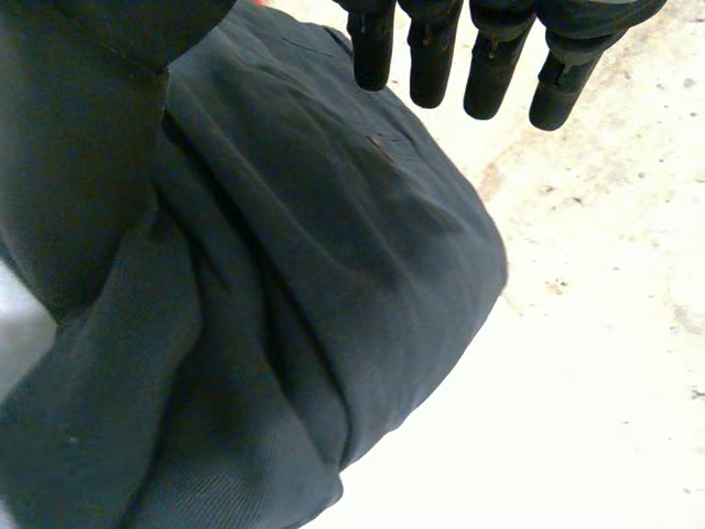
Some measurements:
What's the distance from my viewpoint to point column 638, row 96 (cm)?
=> 56.9
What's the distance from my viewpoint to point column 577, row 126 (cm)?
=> 60.2
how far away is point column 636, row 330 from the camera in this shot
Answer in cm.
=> 56.4
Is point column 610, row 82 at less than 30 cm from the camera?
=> no
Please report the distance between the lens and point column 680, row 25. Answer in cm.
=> 54.9
